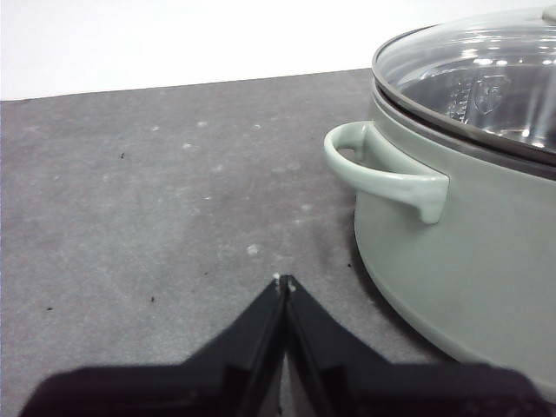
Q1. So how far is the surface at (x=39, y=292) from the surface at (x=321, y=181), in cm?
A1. 26.7 centimeters.

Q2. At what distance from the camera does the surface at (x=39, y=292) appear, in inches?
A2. 11.7 inches.

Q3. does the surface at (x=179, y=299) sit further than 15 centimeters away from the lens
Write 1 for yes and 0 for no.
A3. 1

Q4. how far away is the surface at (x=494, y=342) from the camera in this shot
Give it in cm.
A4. 18.5 centimeters.

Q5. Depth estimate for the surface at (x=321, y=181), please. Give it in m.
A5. 0.412 meters.

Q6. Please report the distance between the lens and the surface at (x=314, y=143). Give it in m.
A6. 0.489 meters.

